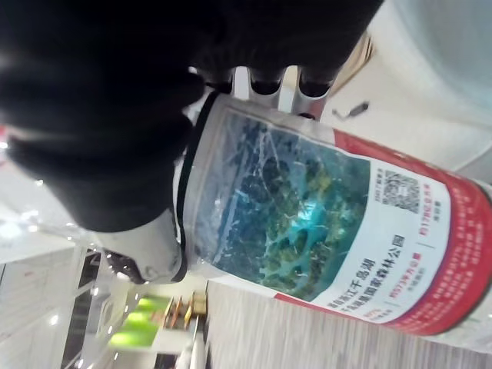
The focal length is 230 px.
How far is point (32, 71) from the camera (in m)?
0.038
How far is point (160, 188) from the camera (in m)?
0.066
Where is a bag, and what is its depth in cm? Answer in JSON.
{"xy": [344, 226], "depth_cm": 8.1}
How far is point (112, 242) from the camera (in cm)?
7.4
